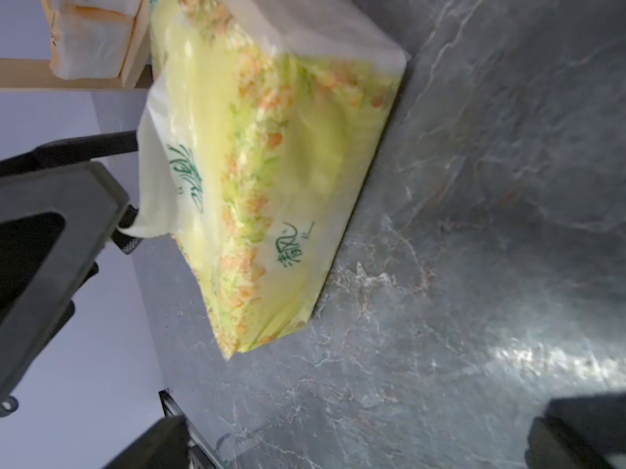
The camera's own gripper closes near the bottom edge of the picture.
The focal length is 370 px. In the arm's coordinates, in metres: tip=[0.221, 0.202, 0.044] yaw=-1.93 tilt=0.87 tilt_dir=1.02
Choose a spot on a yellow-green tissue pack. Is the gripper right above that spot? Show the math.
Yellow-green tissue pack: pixel (277, 70)
Going straight down, the gripper lands at: (455, 383)
Offset right in the picture ≈ -0.029 m
Offset up in the picture ≈ 0.085 m
Picture right, in the arm's axes = (cos(yaw), sin(yaw)) = (cos(-1.93), sin(-1.93)) = (-0.352, -0.936)
Picture up, in the arm's axes = (-sin(yaw), cos(yaw)) = (0.936, -0.352)
Move = offset right * picture right + offset up * picture up = -0.029 * (-0.352, -0.936) + 0.085 * (0.936, -0.352) = (0.090, -0.003) m
New position = tip + move = (0.221, 0.202) + (0.090, -0.003) = (0.311, 0.199) m
Distance to move = sqrt(0.090^2 + (-0.003)^2) = 0.090 m
Lined up (within 0.02 m)? 0.090 >= 0.02, so no
